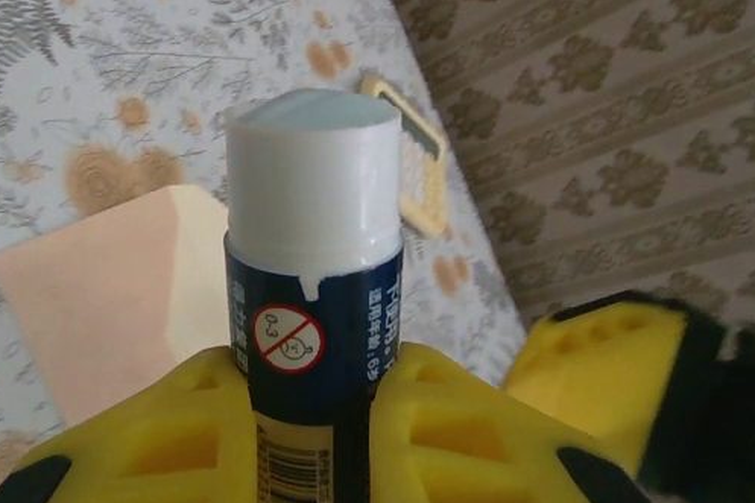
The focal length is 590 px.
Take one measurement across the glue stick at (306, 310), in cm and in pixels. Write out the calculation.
Physical size ≈ 2.2 cm
Opposite edges: (231, 310), (398, 310)
Apparent size = 398 − 231 = 167 px
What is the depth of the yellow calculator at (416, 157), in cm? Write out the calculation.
Physical size ≈ 14.9 cm
Opposite edges: (393, 87), (441, 233)
Apparent size = √((441 − 393)² + (233 − 87)²) = 154 px
Depth = focal length × physical size / apparent size = 590 × 14.9 / 154 = 57.1 cm
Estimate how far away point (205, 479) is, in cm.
6.0
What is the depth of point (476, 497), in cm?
5.9
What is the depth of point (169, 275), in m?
0.332
